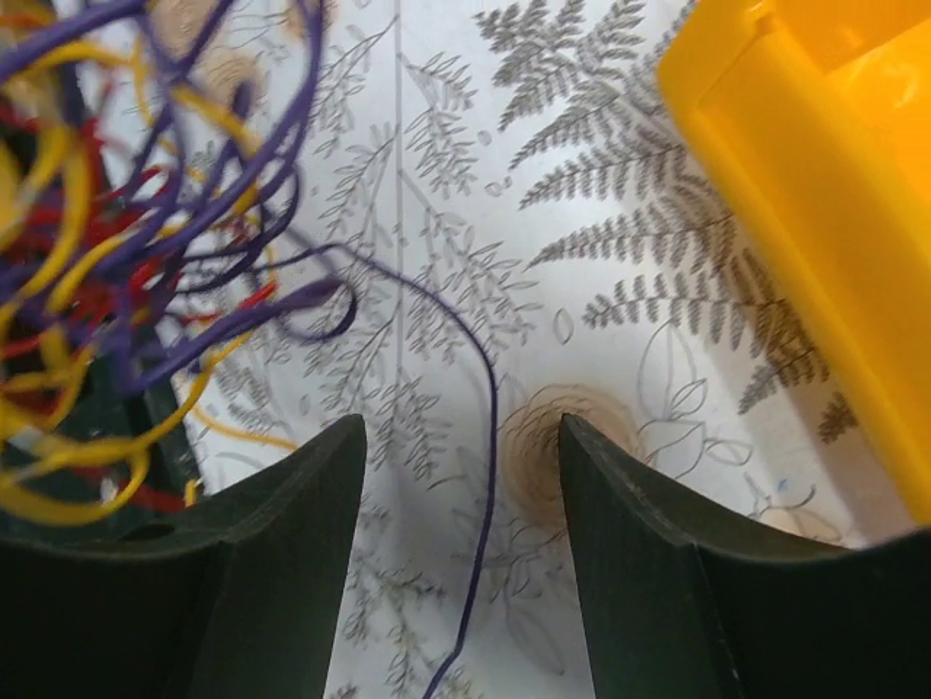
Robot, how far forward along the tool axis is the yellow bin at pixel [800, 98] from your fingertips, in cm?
I'd say 2.2 centimetres.
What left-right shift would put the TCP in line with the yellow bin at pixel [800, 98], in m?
0.063 metres to the right, roughly.
